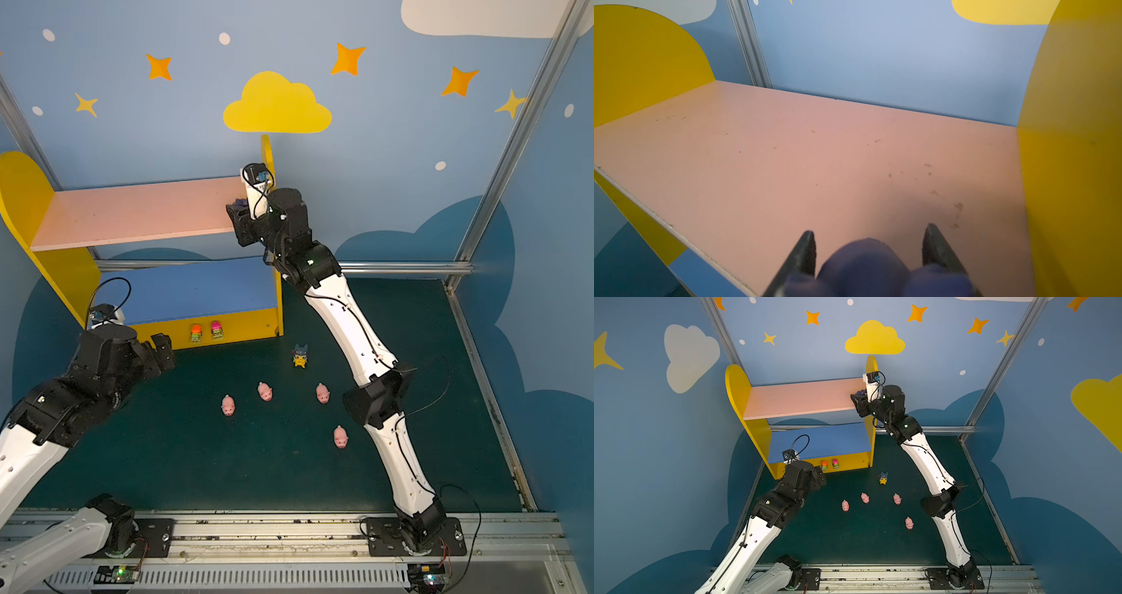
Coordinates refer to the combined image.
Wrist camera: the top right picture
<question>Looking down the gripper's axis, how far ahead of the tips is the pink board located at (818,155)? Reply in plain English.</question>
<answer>101 millimetres.</answer>
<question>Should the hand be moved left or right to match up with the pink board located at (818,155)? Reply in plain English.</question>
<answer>Left, as far as I can tell.</answer>
